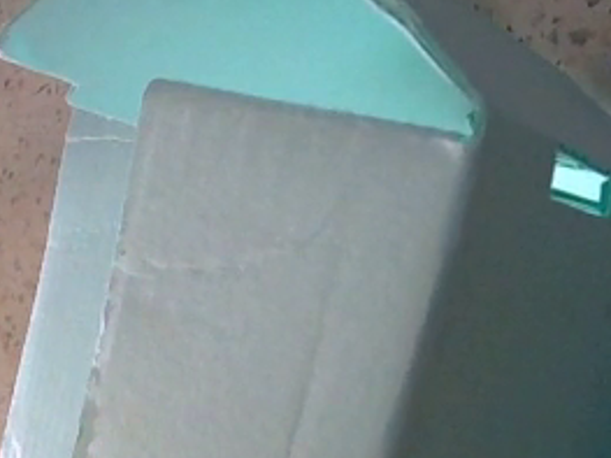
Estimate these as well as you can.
### If you measured from the camera, would the spot at (x=221, y=280) or the spot at (x=66, y=287) be closer? Reply in plain English.
Of the spot at (x=221, y=280) and the spot at (x=66, y=287), the one in front from the camera's view is the spot at (x=221, y=280).

### Is it the spot at (x=472, y=352) or the spot at (x=570, y=59) that's farther from the camera? Reply in plain English.
In this photo, of the spot at (x=472, y=352) and the spot at (x=570, y=59), the more distant one is the spot at (x=570, y=59).

### Could you figure out which of the spot at (x=414, y=159) and the spot at (x=22, y=317) is farther away? Reply in plain English.
From the camera's viewpoint, the farther of the spot at (x=414, y=159) and the spot at (x=22, y=317) is the spot at (x=22, y=317).

